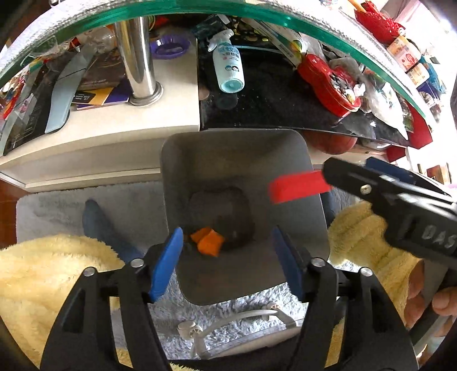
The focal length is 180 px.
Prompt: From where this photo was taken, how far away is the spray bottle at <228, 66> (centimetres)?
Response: 21.3 centimetres

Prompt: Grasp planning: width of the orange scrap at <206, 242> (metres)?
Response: 0.034 metres

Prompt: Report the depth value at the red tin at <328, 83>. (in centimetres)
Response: 25.5 centimetres

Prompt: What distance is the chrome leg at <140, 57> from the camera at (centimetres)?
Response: 13.8 centimetres

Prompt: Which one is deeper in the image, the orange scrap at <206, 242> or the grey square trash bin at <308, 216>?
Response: The grey square trash bin

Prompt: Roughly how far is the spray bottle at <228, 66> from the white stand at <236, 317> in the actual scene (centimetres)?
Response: 46.5 centimetres

